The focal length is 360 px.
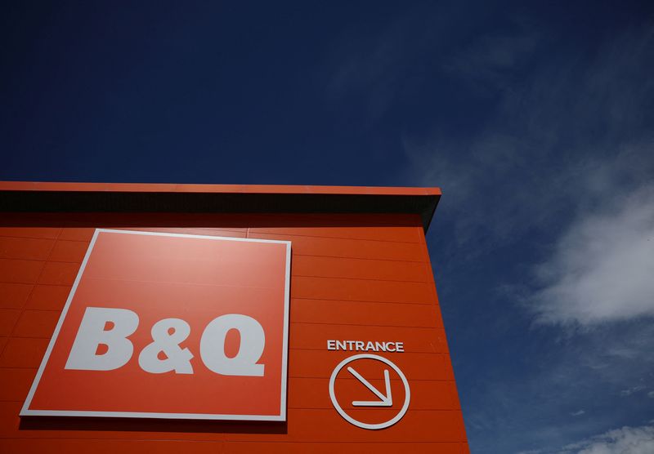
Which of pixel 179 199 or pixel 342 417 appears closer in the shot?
pixel 342 417

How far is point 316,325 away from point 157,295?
112 inches

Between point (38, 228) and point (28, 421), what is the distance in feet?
11.9

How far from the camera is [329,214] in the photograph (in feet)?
26.0

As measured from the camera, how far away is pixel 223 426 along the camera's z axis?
524 cm

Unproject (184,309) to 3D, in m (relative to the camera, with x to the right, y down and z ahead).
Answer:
(-2.47, 1.42, 6.16)

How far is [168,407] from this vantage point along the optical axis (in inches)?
206

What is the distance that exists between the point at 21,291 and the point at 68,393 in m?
2.21

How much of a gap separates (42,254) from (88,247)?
2.64 feet

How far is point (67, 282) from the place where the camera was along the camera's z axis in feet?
20.7

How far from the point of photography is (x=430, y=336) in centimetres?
641

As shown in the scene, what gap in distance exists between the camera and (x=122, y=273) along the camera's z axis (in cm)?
640

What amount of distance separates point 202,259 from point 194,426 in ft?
9.26

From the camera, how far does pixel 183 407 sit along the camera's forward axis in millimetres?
5254

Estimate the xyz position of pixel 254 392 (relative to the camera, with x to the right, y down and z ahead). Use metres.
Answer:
(-1.12, 2.57, 5.51)

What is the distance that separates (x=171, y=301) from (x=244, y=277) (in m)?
1.31

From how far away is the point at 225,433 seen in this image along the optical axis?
5.18 m

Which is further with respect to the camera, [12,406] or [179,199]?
[179,199]

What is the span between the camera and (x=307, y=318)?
6371 millimetres

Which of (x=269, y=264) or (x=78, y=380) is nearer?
(x=78, y=380)

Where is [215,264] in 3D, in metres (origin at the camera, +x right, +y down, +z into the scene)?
(-2.11, 0.70, 6.73)
